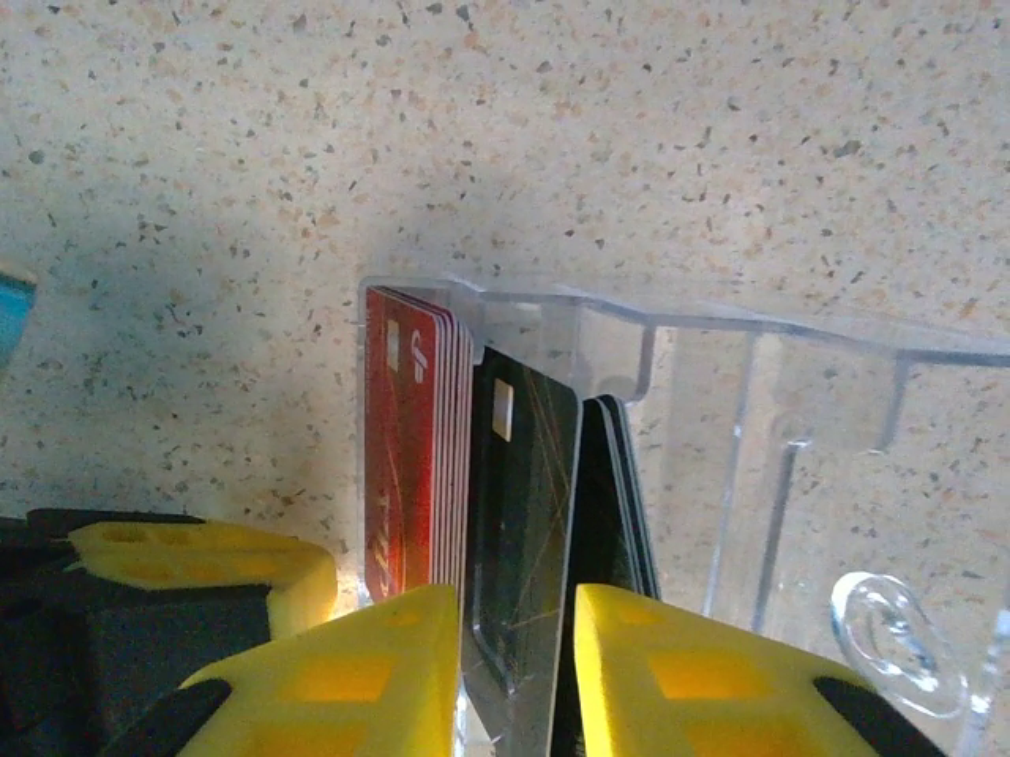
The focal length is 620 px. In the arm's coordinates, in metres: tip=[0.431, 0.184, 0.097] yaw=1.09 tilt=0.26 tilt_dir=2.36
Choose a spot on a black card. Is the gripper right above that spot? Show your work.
Black card: at (521, 536)
Going straight down, the gripper lands at: (506, 547)
Offset right in the picture: about 0.003 m
Offset up in the picture: about 0.001 m
Picture right, in the arm's axes = (cos(yaw), sin(yaw)) = (cos(1.09), sin(1.09)) = (0.462, 0.887)
Picture up, in the arm's axes = (-sin(yaw), cos(yaw)) = (-0.887, 0.462)
Move = offset right * picture right + offset up * picture up = 0.003 * (0.462, 0.887) + 0.001 * (-0.887, 0.462) = (0.000, 0.003) m
Goal = tip + move = (0.431, 0.184) + (0.000, 0.003) = (0.431, 0.187) m
Distance to move = sqrt(0.000^2 + 0.003^2) = 0.003 m
Lined up (within 0.02 m)? 0.003 < 0.02, so yes
